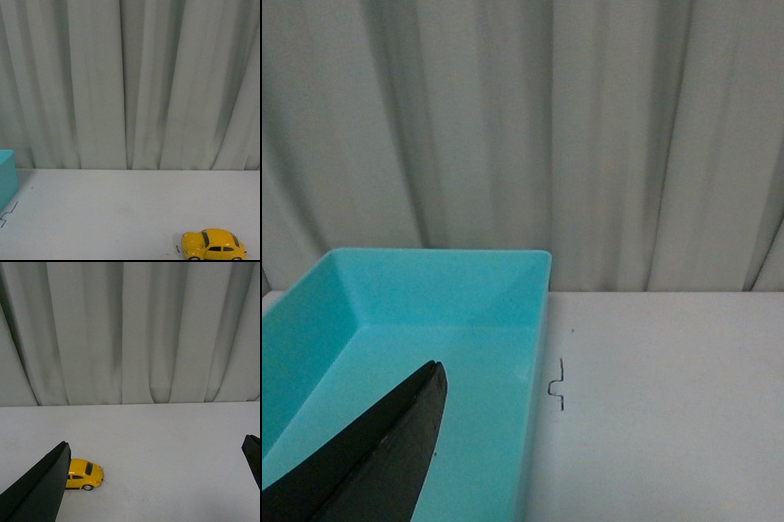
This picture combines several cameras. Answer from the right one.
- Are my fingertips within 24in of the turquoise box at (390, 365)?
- Yes
